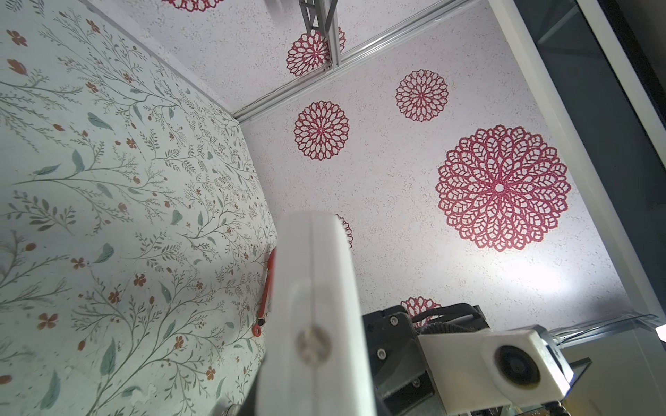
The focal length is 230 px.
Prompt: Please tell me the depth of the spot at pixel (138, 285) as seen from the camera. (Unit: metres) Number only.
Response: 0.296

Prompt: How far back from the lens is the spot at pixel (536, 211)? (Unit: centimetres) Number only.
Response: 72.4

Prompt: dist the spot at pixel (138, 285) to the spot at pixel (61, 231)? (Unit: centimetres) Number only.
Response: 9.7

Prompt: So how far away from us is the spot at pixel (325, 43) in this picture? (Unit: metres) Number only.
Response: 0.748

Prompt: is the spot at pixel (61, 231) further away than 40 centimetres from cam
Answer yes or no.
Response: No.

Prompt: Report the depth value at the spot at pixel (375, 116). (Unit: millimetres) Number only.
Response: 834

